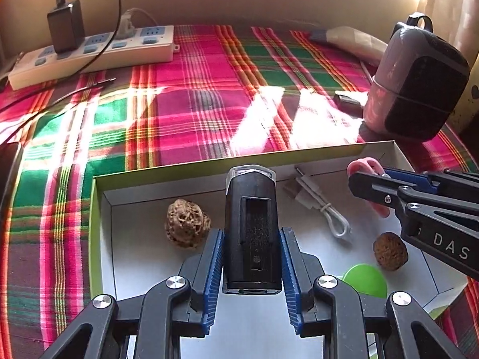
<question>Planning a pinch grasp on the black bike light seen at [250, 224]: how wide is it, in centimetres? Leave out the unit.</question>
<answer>2.5</answer>
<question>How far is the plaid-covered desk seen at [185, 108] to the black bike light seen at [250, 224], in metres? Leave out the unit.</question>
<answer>0.158</answer>
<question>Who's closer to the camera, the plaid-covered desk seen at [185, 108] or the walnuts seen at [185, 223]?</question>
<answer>walnuts</answer>
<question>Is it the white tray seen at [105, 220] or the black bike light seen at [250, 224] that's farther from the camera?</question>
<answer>white tray</answer>
